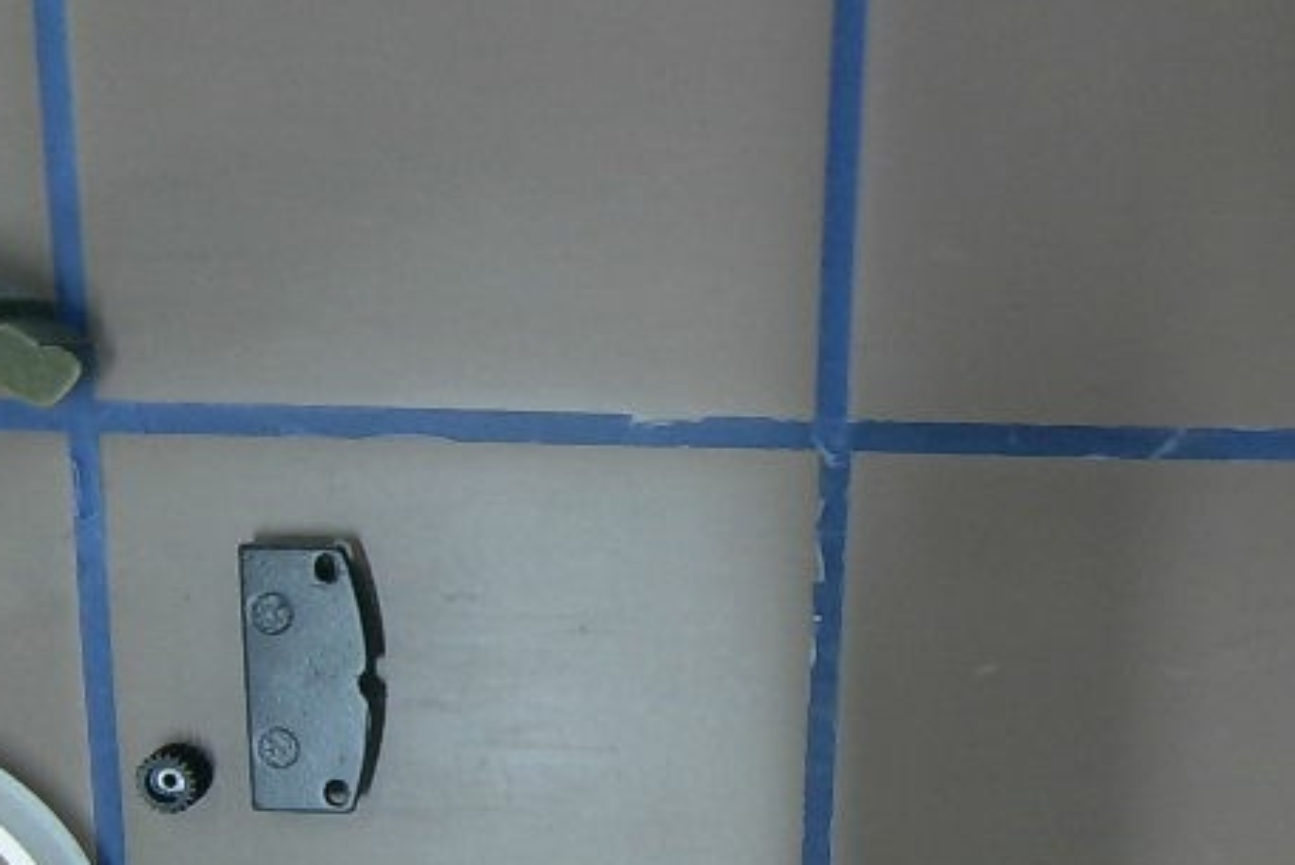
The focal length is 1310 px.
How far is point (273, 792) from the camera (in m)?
0.434
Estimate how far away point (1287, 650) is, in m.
0.418
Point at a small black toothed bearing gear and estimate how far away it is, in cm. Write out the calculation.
Location: (177, 775)
Opposite edges: (145, 801), (205, 753)
Size in pixels = √((205 − 145)² + (801 − 753)²) = 77 px
True size ≈ 2.5 cm
Depth = focal length × true size / size in pixels = 1310 × 2.5 / 77 = 42.5 cm
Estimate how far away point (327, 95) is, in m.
0.395
